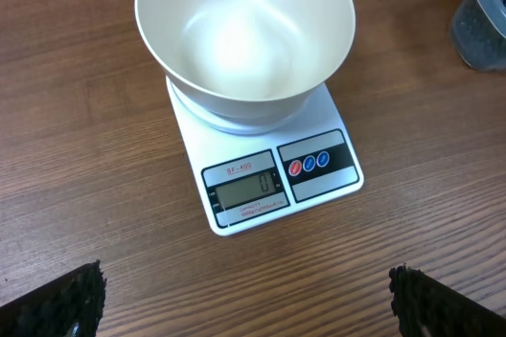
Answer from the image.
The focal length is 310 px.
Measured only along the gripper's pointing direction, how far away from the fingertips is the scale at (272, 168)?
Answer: 0.187 meters along the approach axis.
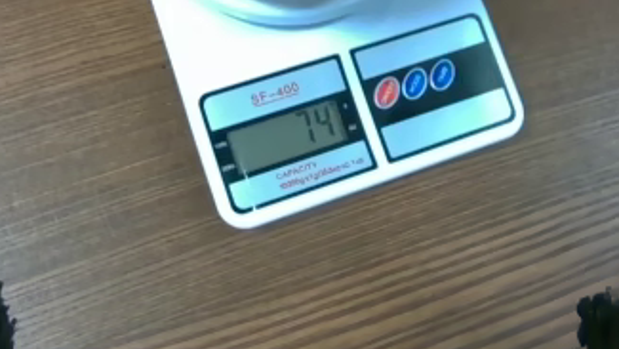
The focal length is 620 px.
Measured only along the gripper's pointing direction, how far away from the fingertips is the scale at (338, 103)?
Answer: 0.185 meters along the approach axis.
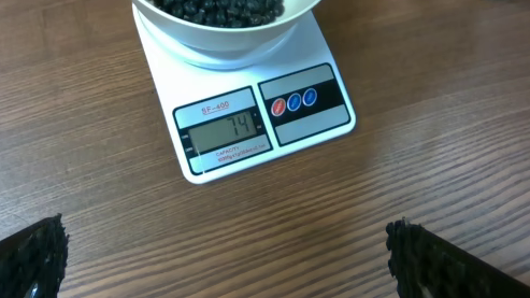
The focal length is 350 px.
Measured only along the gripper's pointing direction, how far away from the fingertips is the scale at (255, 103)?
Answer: 0.190 meters along the approach axis.
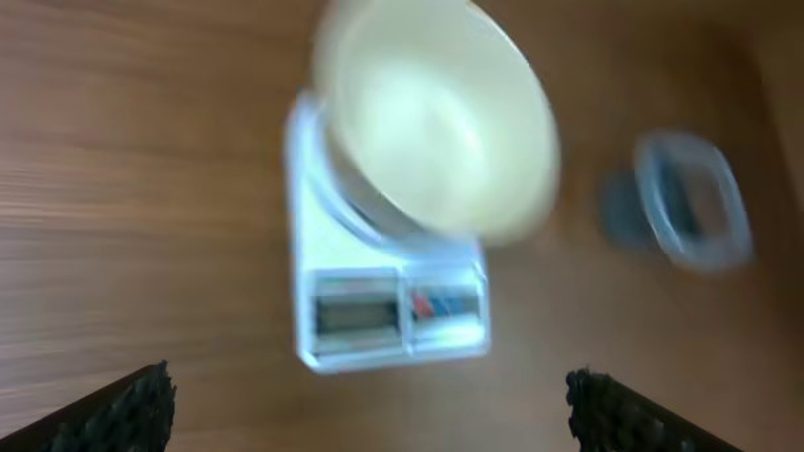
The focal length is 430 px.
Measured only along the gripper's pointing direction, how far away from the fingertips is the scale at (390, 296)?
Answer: 0.184 meters along the approach axis.
